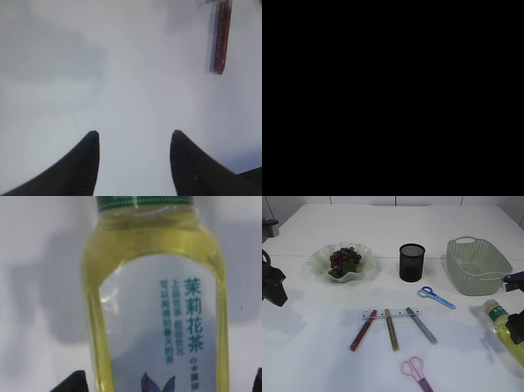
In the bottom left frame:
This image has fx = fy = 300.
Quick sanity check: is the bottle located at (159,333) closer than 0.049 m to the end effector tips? Yes.
